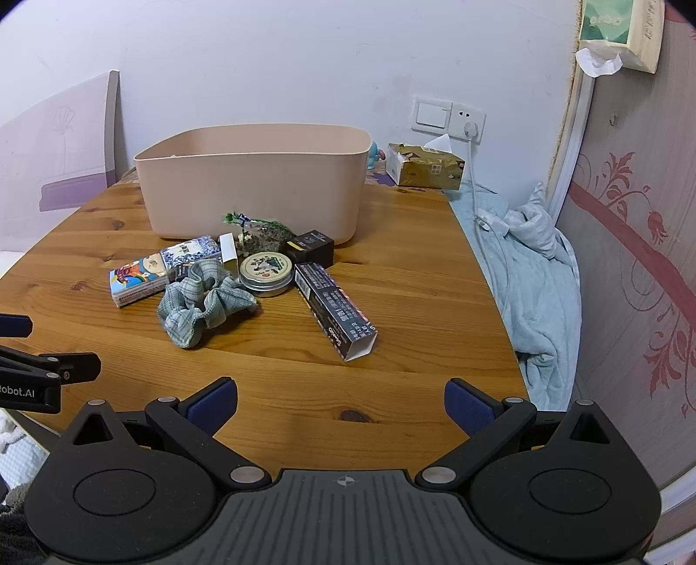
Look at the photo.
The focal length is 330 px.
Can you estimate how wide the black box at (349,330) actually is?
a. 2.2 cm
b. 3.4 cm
b.
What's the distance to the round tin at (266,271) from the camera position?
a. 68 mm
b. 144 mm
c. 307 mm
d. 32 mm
c.
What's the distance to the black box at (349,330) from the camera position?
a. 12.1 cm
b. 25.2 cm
b.
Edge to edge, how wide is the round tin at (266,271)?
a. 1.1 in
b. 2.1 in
b.
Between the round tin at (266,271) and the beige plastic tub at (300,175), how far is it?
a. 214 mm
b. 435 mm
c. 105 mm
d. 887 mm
c.
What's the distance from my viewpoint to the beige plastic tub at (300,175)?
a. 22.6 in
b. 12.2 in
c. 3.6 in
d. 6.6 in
b.
